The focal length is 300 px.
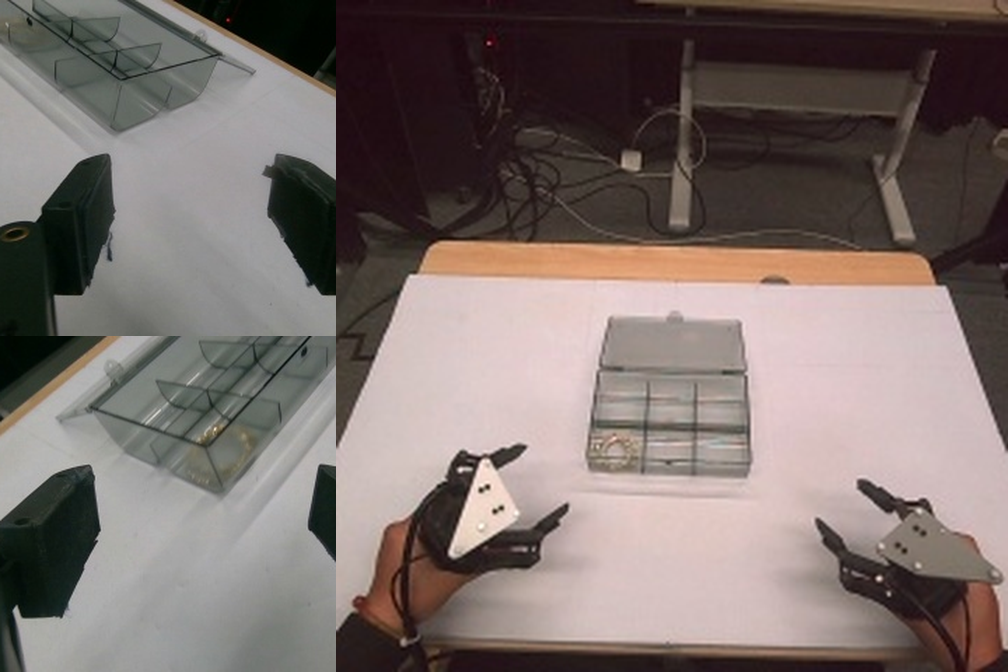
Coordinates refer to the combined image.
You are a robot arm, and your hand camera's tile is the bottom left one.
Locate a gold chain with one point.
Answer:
[222,455]

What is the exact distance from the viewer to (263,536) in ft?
0.519

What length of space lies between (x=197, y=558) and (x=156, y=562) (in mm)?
26

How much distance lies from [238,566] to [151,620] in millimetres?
52

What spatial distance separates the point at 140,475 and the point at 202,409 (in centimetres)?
6.8

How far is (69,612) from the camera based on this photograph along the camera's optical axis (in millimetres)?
179

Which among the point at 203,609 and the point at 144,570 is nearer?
the point at 203,609

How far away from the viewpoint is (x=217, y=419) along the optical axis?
0.226 metres

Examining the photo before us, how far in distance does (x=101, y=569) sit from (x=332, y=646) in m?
0.130

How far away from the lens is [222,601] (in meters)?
0.146

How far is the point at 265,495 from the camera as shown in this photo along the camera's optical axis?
174 mm

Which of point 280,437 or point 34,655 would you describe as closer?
point 34,655

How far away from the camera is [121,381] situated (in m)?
0.238

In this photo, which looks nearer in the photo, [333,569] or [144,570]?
[333,569]

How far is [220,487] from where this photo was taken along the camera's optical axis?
178 mm

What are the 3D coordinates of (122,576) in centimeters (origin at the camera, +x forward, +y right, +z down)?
(18.0, -2.6, 4.2)

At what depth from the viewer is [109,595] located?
0.175 meters

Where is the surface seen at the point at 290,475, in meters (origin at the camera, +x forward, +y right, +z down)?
(0.175, 0.073, -0.017)
